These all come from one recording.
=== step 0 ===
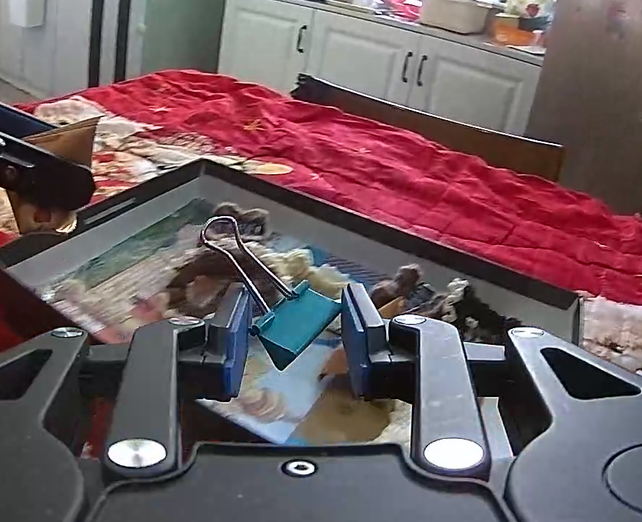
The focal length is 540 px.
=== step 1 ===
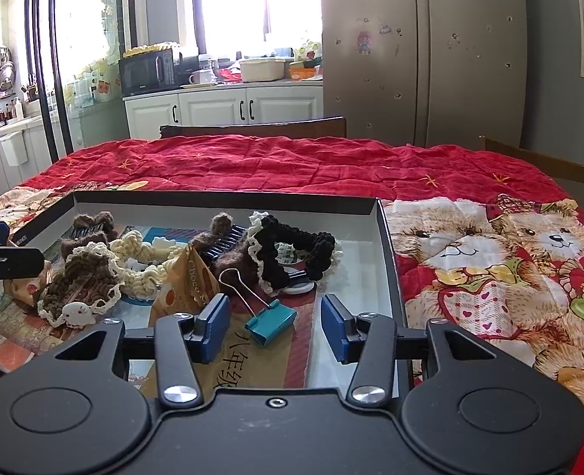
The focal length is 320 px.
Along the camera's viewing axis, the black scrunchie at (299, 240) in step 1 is 22.6 centimetres out.
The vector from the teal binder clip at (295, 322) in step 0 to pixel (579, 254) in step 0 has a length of 43.2 centimetres.
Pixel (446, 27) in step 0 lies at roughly 178.5 centimetres from the camera.
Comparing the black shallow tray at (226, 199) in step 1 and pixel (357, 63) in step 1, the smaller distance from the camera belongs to the black shallow tray at (226, 199) in step 1.
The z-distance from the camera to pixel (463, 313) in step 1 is 18.9 centimetres.
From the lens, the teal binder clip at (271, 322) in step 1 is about 17.4 centimetres away.
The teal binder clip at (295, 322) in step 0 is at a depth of 13.7 centimetres.
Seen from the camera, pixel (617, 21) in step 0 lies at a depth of 111.9 centimetres.
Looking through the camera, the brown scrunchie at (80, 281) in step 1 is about 21.1 centimetres away.
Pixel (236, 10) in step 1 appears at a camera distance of 181.7 centimetres.
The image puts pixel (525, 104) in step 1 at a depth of 105.3 centimetres.
